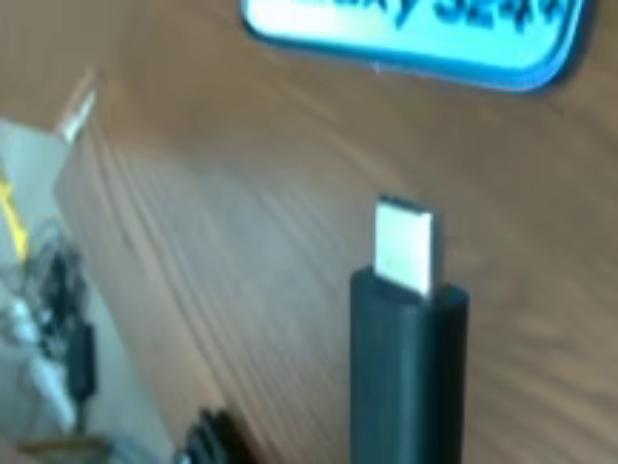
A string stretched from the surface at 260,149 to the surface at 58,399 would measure 2.167 m.
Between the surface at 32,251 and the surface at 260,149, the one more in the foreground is the surface at 260,149.
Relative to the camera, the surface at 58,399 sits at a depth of 2.668 m.
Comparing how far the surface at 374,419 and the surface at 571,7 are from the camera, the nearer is the surface at 374,419.
